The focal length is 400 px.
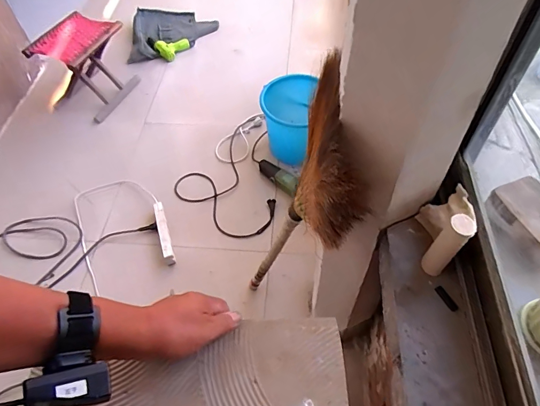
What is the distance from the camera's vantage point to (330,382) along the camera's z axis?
0.459m

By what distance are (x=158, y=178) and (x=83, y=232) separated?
32.9 centimetres

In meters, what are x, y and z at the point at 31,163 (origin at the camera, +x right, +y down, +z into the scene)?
(-0.971, -0.162, 1.616)

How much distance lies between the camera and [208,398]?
44.9 cm

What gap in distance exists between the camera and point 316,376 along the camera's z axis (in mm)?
462

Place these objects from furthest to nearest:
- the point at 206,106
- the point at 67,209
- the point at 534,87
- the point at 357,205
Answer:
1. the point at 534,87
2. the point at 206,106
3. the point at 67,209
4. the point at 357,205

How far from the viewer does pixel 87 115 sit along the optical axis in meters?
1.724

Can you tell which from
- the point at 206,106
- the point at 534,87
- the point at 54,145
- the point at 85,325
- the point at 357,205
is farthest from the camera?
the point at 534,87

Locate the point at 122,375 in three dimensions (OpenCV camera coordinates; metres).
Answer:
(-0.171, 0.199, 0.459)

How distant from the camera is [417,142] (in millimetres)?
504

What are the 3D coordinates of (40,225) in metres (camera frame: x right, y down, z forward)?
(-0.824, 0.080, 1.426)

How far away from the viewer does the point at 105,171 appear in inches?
61.20

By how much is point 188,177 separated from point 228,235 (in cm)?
30.9

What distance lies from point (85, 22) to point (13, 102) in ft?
1.501

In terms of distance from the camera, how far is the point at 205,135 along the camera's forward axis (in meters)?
1.655

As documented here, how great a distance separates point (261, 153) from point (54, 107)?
3.185ft

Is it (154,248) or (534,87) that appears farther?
(534,87)

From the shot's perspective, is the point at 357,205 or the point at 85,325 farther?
the point at 357,205

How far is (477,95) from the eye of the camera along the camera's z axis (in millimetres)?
470

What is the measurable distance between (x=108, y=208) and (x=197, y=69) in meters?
0.849

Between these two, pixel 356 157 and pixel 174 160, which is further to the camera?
pixel 174 160

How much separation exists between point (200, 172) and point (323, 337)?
1151mm

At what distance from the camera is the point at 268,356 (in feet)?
1.556
